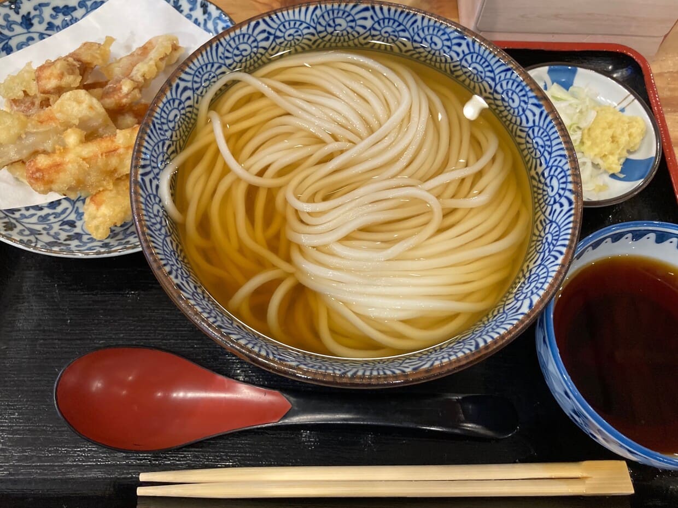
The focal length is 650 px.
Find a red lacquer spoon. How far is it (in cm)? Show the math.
Location: (231, 405)
Edges: (54, 395), (515, 418)
Apparent size = √((515 − 54)² + (418 − 395)²) = 462 px
True size ≈ 18.5 cm
Depth = focal length × true size ÷ apparent size = 650 × 18.5 ÷ 462 = 26.0 cm
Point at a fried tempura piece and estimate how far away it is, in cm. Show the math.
Location: (82, 164)
Edges: (27, 180), (132, 147)
Apparent size = √((132 − 27)² + (180 − 147)²) = 110 px
True size ≈ 4.8 cm
Depth = focal length × true size ÷ apparent size = 650 × 4.8 ÷ 110 = 28.4 cm
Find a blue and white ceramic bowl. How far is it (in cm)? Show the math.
Location: (625, 105)
Edges: (571, 64), (644, 188)
Apparent size = √((644 − 571)² + (188 − 64)²) = 144 px
True size ≈ 7.2 cm
Depth = focal length × true size ÷ apparent size = 650 × 7.2 ÷ 144 = 32.5 cm
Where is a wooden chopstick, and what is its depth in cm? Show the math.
Location: (398, 481)
Edges: (137, 491), (629, 477)
Apparent size = √((629 − 137)² + (491 − 477)²) = 492 px
True size ≈ 18.7 cm
Depth = focal length × true size ÷ apparent size = 650 × 18.7 ÷ 492 = 24.7 cm
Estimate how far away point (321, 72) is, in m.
0.291
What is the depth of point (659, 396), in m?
0.259
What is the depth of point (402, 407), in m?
0.259
